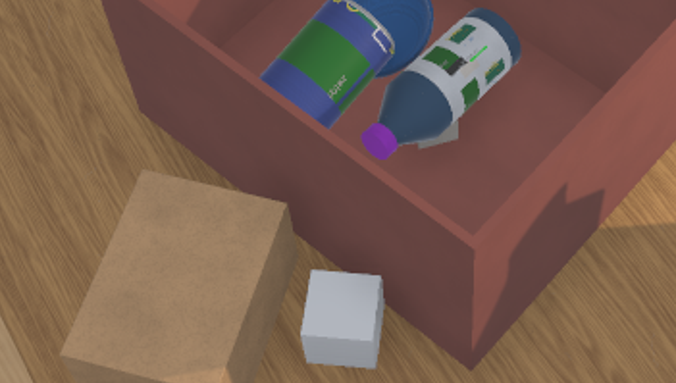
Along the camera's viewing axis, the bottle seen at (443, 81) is 46.4 inches out.
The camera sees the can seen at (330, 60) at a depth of 45.2 inches.
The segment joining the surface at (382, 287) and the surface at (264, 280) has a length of 4.0 inches.
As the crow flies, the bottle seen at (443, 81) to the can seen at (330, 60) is 4.1 inches.
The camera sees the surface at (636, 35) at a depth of 46.0 inches.
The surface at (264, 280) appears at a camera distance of 43.8 inches.
